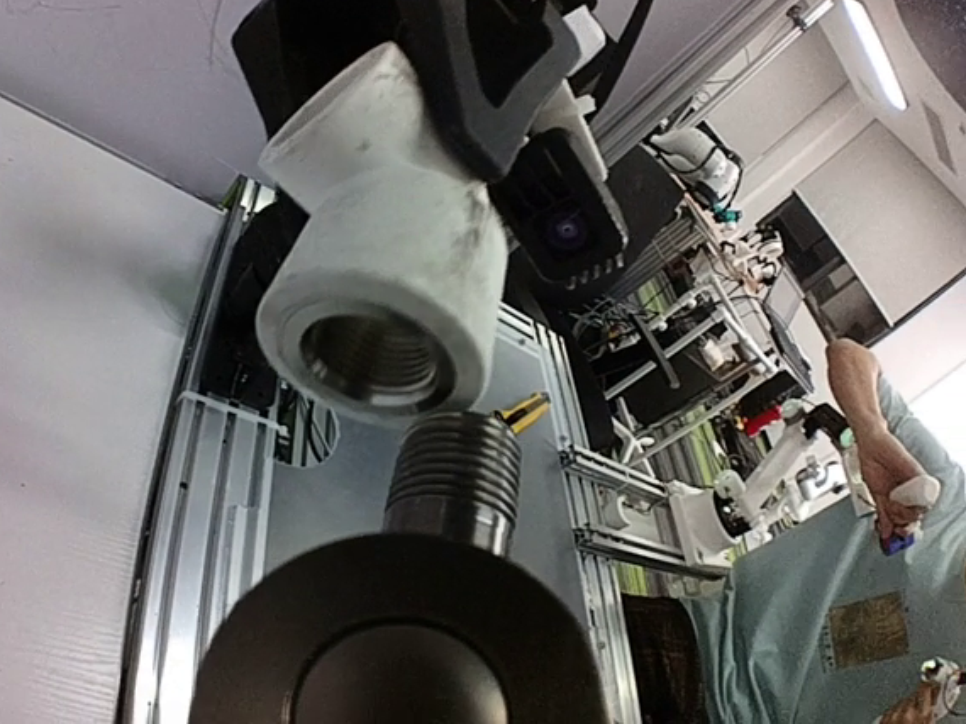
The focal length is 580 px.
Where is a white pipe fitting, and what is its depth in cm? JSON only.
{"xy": [378, 309], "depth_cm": 8.1}
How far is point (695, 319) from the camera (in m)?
2.454
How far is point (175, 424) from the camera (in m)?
0.444
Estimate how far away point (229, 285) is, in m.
0.536
